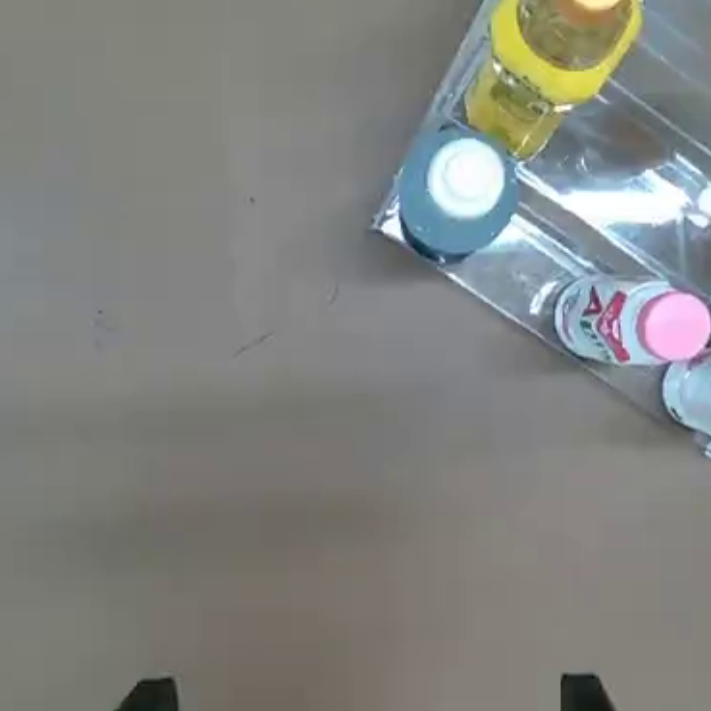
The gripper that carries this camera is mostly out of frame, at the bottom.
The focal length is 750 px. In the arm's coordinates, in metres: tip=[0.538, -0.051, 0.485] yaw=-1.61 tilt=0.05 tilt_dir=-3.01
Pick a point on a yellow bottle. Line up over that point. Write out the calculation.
Yellow bottle: at (565, 20)
Spot straight below the gripper: (404, 400)
Error right in the image: about 0.071 m
Error up in the image: about 0.195 m
Image right, in the arm's axes = (cos(yaw), sin(yaw)) = (cos(-1.61), sin(-1.61)) = (-0.039, -0.999)
Image up, in the arm's axes = (-sin(yaw), cos(yaw)) = (0.999, -0.039)
Move = error right * image right + error up * image up = 0.071 * (-0.039, -0.999) + 0.195 * (0.999, -0.039) = (0.192, -0.079) m
Goal = tip + move = (0.538, -0.051) + (0.192, -0.079) = (0.730, -0.130) m
Length of the move = sqrt(0.192^2 + (-0.079)^2) = 0.208 m
Lined up to begin with (within 0.02 m)? 0.208 >= 0.02, so no
